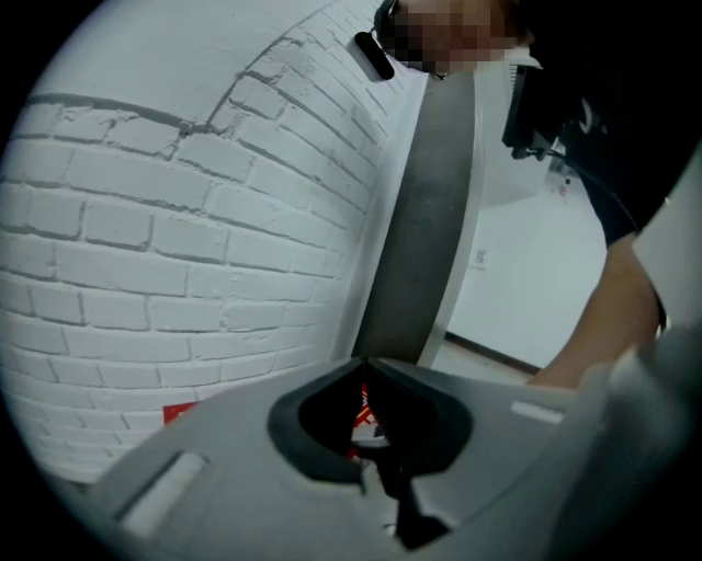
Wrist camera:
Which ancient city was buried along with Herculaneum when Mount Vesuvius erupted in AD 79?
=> The city of Pompeii was buried by that eruption.
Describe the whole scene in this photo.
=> A fisheye view looks past a grey gripper with black jaws towards a white brick-patterned wall and a tall dark grey vertical strip. A person in dark clothing, with a blurred-out face, leans in from the right with a bare forearm reaching down. Small patches of red show near the jaws and at the lower left.
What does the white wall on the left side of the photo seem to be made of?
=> It seems to be made of bricks painted white.
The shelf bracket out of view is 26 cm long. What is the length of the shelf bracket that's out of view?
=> 26 cm
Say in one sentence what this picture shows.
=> A wide-angle gripper camera view shows dark gripper jaws in front of a white wall, with a person in dark clothing leaning in at the upper right.
Check whether the distance from the camera to the dark pillar located at (422, 218) is below 700 millimetres.
=> yes
